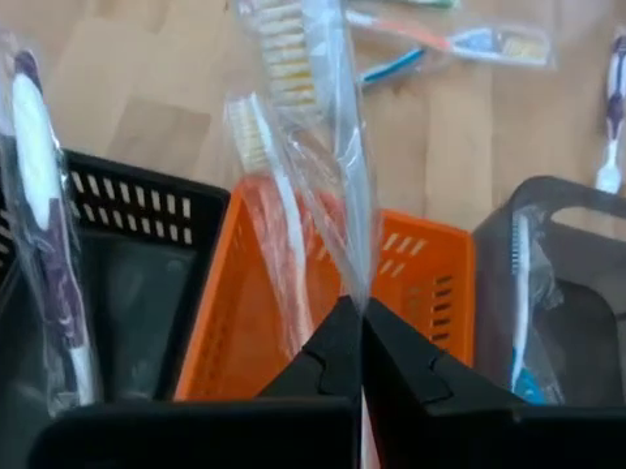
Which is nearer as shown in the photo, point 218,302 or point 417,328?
point 218,302

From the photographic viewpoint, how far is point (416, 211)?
259 mm

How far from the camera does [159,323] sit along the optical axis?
0.207 meters

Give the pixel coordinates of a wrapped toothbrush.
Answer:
[313, 196]

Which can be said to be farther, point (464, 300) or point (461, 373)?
point (464, 300)

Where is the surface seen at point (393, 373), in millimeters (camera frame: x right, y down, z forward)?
(14, 24, 74)

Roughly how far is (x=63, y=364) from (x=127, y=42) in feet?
0.642

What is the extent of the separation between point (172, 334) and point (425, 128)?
0.669ft

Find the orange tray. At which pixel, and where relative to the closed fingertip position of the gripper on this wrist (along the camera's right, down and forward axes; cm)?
(420, 282), offset (4.5, 0.5, 11.2)

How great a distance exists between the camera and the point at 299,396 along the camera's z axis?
0.197ft

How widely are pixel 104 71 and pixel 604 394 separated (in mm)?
349

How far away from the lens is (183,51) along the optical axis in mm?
268

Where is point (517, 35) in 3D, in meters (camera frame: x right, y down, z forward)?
(0.165, -0.160, 0.338)

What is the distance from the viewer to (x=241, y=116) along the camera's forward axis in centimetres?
17.4

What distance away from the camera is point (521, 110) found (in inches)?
12.14

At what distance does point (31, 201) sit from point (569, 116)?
1.141ft

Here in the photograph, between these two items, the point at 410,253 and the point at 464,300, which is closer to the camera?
the point at 464,300

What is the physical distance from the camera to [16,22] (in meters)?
0.252

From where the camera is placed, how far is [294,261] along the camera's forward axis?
172 mm
